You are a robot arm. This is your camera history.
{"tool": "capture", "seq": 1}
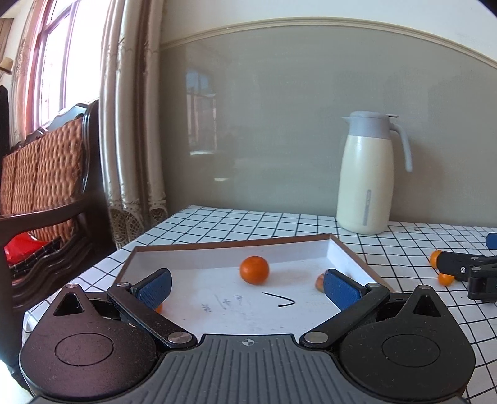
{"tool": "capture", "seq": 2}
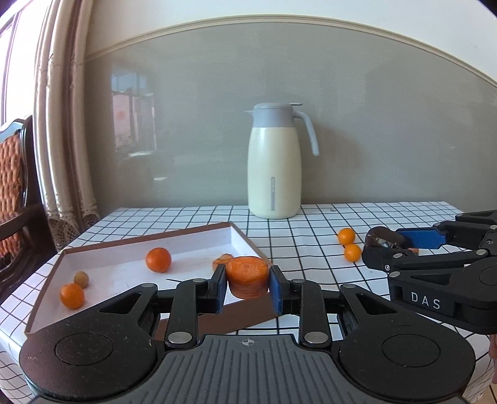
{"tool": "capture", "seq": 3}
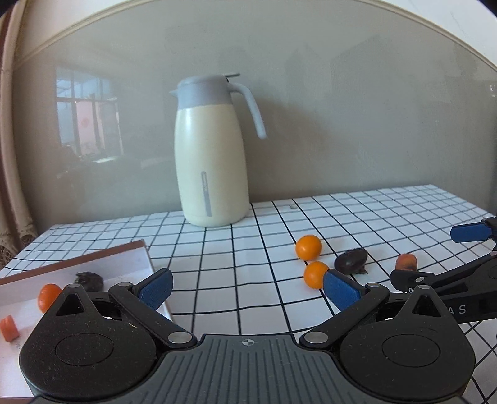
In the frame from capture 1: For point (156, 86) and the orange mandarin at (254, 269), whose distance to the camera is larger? point (156, 86)
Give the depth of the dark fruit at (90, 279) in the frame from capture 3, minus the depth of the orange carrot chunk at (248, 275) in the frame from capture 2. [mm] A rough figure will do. 102
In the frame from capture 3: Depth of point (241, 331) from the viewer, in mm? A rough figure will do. 204
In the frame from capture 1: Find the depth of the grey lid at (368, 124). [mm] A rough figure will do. 421
